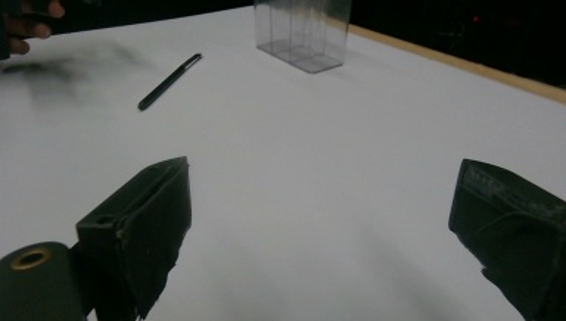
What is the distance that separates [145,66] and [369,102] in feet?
0.919

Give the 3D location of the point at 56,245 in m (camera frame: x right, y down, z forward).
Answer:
(-0.046, 0.017, 0.065)

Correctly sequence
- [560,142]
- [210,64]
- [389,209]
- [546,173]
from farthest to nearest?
[210,64] > [560,142] > [546,173] > [389,209]

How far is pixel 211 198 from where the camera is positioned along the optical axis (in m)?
0.226

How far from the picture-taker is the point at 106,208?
0.225 ft

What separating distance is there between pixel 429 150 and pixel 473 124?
0.073 m

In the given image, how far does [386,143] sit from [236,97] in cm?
16.3

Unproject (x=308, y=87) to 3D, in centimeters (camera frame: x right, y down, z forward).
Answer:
(2.9, -8.3, 36.4)

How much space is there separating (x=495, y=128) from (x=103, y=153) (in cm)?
35.1

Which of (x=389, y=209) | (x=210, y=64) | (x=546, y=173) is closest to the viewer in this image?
(x=389, y=209)

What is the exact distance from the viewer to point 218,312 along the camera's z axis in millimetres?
162

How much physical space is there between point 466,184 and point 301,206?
0.143 metres

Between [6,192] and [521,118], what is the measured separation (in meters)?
0.446

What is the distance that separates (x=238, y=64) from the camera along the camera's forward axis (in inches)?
16.38

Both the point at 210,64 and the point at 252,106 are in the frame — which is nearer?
the point at 252,106

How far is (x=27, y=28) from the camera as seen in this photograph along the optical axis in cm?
35.9

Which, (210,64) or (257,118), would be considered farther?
(210,64)

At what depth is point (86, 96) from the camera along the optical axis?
345 millimetres

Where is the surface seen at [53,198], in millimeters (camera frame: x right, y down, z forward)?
(-160, 26, 225)

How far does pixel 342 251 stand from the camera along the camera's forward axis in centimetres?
19.1

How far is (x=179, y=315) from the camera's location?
0.161 meters

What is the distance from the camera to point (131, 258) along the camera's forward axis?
6.6 centimetres
